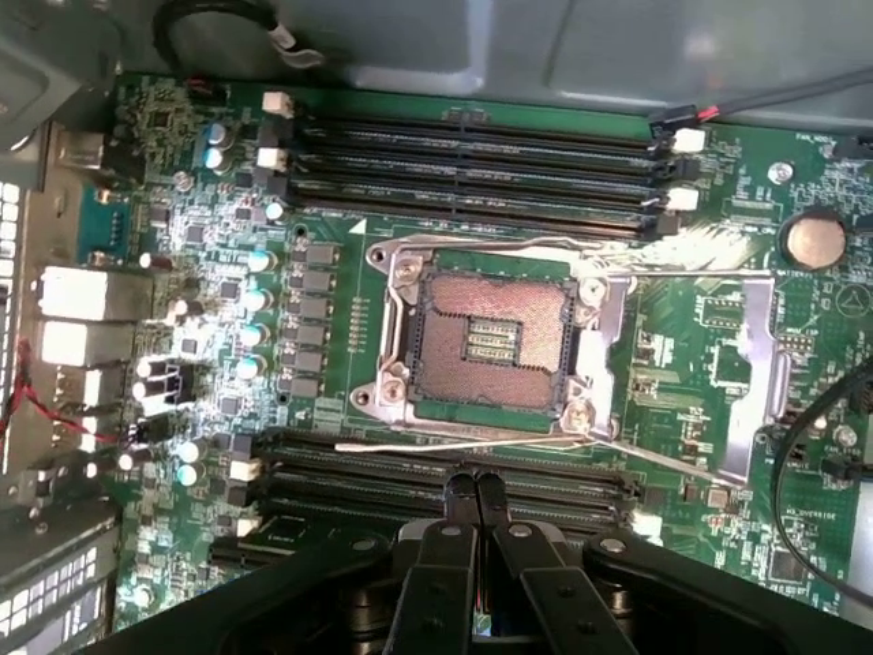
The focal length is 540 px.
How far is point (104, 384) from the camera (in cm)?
20.6
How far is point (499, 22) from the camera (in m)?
0.153
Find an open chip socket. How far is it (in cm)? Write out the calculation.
Pixel: (491, 333)
Opposite edges: (415, 331), (568, 350)
Size in pixels = √((568 − 415)² + (350 − 331)²) = 154 px
Real size ≈ 5.8 cm
Distance from the camera = focal length × real size ÷ size in pixels = 540 × 5.8 ÷ 154 = 20.3 cm
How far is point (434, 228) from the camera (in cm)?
20.7
